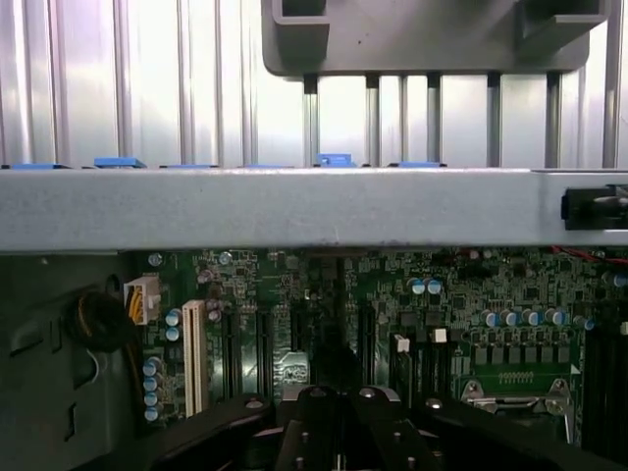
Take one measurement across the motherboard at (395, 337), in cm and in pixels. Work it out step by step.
True span ≈ 27.4 cm
Endpoints: (142, 327), (584, 346)
Span in pixels = √((584 - 142)² + (346 - 327)²) = 442 px
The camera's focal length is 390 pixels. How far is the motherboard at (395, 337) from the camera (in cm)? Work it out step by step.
Distance from the camera = focal length · true span / span in pixels = 390 · 27.4 / 442 = 24.2 cm
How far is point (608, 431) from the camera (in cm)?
24.3
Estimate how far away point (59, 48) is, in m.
0.23
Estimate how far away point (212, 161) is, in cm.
24.5
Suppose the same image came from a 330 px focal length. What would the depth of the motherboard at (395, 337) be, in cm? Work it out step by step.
Distance from the camera = focal length · true span / span in pixels = 330 · 27.4 / 442 = 20.5 cm
